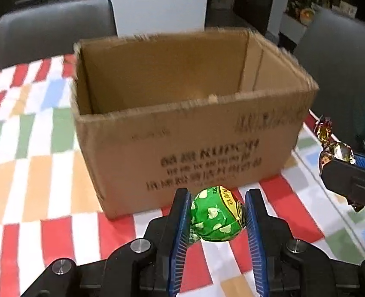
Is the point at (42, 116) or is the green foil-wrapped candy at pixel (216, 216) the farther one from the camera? the point at (42, 116)
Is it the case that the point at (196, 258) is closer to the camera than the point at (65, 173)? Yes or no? yes
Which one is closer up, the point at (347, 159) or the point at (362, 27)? the point at (347, 159)
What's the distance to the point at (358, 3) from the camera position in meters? 1.97 m
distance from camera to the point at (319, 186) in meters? 0.33 m
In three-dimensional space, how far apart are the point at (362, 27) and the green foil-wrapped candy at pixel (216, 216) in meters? 0.78 m
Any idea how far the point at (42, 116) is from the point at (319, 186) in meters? 0.46 m
